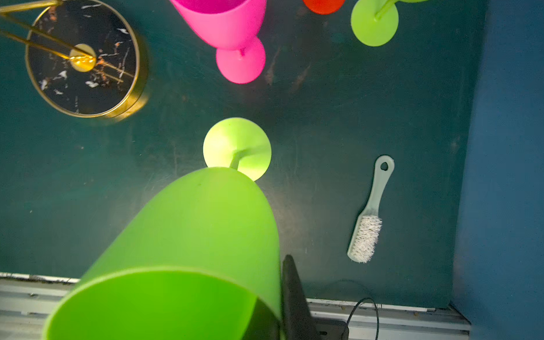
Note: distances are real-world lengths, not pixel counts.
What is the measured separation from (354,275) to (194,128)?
34.7cm

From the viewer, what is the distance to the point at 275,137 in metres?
0.309

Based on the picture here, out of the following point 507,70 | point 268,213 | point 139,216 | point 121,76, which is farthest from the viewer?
point 507,70

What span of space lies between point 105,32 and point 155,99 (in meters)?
0.102

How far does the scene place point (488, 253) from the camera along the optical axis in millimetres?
326

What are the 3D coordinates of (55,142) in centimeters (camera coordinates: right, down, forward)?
(-33.5, -4.0, 30.7)

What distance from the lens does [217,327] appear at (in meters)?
0.096

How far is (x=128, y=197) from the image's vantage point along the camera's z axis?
0.318 metres

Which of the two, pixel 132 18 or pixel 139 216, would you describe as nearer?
pixel 139 216

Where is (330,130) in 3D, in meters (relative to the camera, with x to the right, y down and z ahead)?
(0.095, -0.060, 0.308)

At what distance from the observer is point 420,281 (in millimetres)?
338

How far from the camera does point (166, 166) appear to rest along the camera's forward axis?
0.313m

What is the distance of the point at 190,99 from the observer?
11.83 inches

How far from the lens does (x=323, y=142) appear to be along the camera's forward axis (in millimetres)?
310

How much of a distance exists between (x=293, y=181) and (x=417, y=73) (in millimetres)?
255

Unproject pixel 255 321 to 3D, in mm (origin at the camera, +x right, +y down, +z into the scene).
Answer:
(-5, 45, 66)

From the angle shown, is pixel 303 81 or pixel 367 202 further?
pixel 367 202

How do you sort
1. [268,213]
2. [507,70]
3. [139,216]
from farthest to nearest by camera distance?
[507,70], [268,213], [139,216]

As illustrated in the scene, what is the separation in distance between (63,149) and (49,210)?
94mm

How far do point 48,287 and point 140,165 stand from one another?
243 millimetres

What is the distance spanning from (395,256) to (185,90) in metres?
0.425

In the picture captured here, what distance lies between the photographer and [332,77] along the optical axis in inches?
11.73
